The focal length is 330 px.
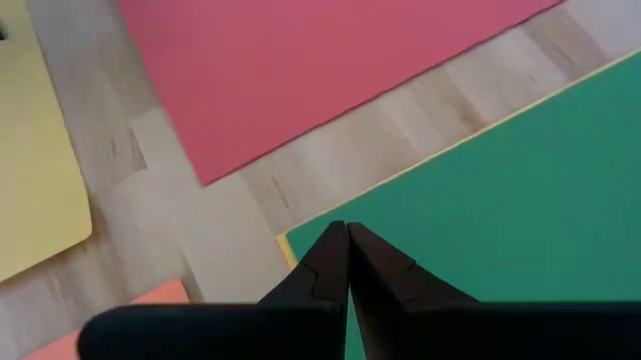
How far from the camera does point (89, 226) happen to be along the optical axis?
0.546 feet

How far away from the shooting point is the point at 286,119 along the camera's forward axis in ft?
0.595

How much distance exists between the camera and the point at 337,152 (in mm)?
176

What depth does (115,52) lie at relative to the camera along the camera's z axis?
19.8cm

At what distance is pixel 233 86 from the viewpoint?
188 mm

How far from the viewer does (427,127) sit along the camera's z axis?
0.589 ft

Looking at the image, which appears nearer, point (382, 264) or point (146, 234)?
point (382, 264)

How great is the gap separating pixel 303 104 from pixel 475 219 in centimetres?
10.9

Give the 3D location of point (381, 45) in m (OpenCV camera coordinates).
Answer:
(0.038, -0.081, 0.194)

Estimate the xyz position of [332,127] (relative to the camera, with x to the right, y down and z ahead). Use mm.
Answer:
(8, -29, 180)

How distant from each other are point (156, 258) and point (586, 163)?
0.228 meters

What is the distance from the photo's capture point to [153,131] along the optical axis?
0.182m

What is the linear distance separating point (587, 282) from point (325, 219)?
0.129 meters

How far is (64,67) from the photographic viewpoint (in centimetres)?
19.6

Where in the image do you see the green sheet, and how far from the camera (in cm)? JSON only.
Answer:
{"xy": [501, 190], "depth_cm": 16.8}

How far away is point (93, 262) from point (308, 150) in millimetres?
123
